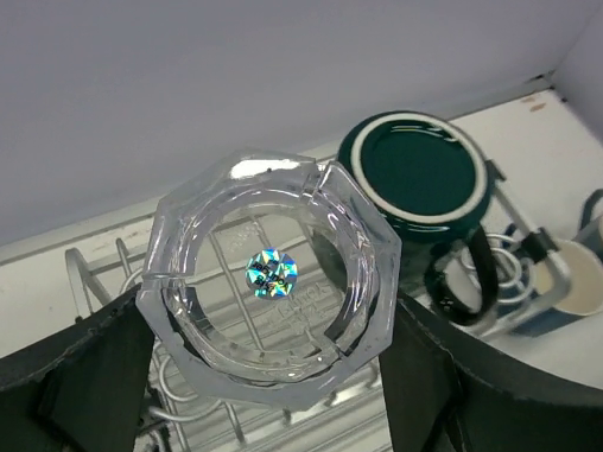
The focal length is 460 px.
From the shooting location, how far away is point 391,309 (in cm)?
11.7

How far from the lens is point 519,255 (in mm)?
313

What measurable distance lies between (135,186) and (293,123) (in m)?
0.218

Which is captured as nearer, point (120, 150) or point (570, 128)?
point (120, 150)

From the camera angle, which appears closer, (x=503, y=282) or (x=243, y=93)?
(x=503, y=282)

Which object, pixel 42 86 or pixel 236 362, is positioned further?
pixel 42 86

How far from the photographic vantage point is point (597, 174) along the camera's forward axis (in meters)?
0.681

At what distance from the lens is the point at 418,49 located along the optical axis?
597 mm

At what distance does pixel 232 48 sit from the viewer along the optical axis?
46.6 cm

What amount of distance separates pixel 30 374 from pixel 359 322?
2.82 inches

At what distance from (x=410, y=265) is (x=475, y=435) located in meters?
0.172

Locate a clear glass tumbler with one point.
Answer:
(271, 277)

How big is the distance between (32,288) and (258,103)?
33.8cm

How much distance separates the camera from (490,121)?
717 mm

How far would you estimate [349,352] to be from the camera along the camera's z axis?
11.2cm

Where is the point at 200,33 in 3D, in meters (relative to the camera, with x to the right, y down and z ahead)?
(-0.095, -0.180, 0.435)

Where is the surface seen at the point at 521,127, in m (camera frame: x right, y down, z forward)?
(0.337, -0.150, 0.716)

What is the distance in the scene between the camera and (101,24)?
38.4 cm
